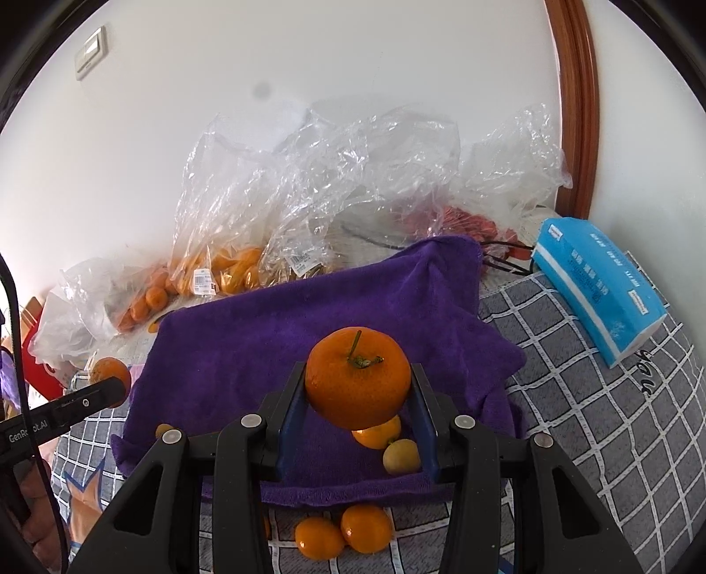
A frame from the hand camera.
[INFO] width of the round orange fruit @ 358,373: 4.1 centimetres.
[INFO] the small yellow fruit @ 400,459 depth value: 14.6 centimetres.
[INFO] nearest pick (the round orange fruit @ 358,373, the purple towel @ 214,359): The round orange fruit.
